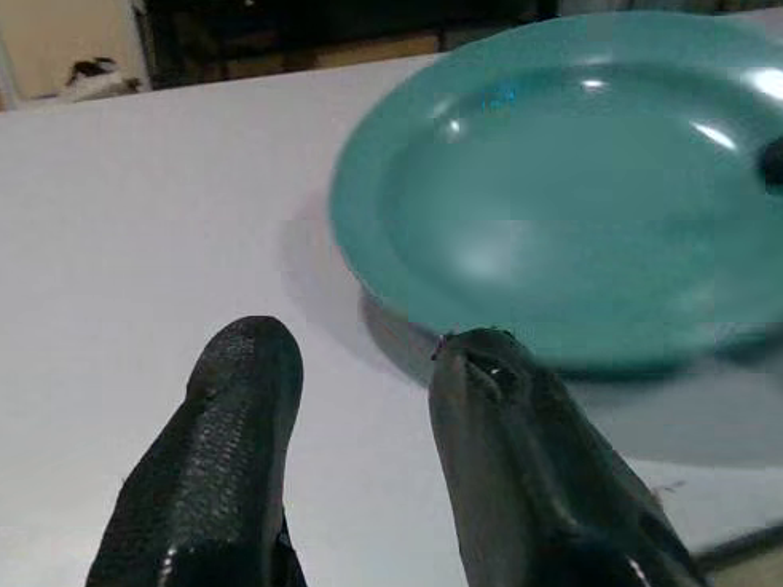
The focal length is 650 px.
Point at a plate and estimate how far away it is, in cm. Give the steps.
Location: (555, 189)
Endpoints: (332, 190), (764, 190)
Apparent span = 764 - 332 = 432 px
Actual span: about 18.1 cm
Depth = focal length * actual span / apparent span = 650 * 18.1 / 432 = 27.2 cm
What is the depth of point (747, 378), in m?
0.25
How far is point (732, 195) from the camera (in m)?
0.27
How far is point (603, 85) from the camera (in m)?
0.33
